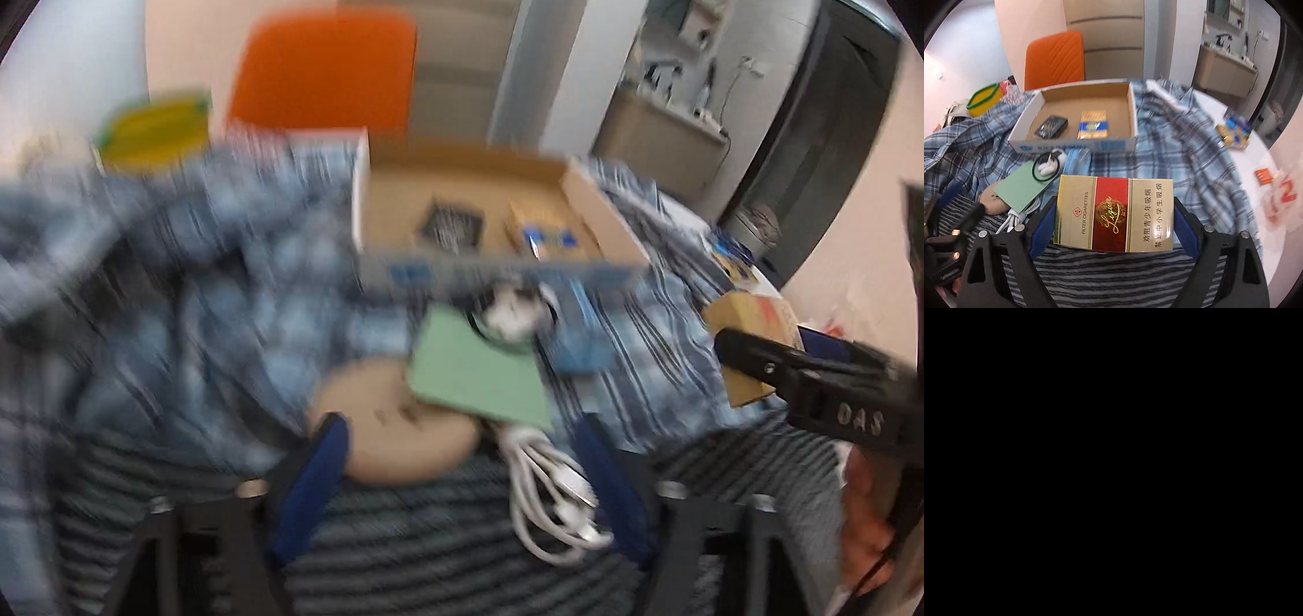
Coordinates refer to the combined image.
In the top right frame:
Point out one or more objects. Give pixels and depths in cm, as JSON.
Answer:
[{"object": "grey striped cloth", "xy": [1113, 279], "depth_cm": 10.3}, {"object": "gold-and-red cigarette carton", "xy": [1113, 214], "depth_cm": 9.7}]

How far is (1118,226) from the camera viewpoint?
0.305 ft

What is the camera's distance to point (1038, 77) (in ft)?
1.91

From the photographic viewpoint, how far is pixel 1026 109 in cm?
28.3

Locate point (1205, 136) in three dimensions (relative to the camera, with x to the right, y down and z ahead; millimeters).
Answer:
(167, -40, 223)

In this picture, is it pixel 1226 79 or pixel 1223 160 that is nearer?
pixel 1223 160

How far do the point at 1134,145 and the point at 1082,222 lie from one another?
6.25 inches

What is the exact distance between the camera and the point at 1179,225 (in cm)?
8.4

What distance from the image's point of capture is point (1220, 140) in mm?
240

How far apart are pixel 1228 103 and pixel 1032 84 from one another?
2.35m

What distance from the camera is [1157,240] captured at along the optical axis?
3.42 inches

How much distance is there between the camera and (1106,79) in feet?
3.32

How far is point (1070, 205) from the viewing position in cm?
10.0

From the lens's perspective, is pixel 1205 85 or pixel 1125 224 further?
pixel 1205 85

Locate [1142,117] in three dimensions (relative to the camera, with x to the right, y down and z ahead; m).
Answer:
(0.062, -0.088, 0.297)

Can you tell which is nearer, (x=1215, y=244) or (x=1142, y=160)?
(x=1215, y=244)

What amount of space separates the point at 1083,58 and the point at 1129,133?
0.45 meters

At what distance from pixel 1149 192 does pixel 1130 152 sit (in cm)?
14.4
